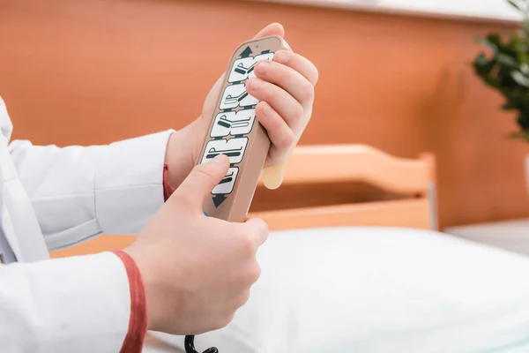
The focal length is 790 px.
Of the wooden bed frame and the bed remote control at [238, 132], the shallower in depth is the bed remote control.
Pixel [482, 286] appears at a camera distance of 91cm.
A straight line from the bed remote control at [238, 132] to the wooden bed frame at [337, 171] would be 61cm long.
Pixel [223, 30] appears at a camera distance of 138cm.
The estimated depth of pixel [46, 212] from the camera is 94cm.
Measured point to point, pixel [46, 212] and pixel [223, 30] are 56cm apart.
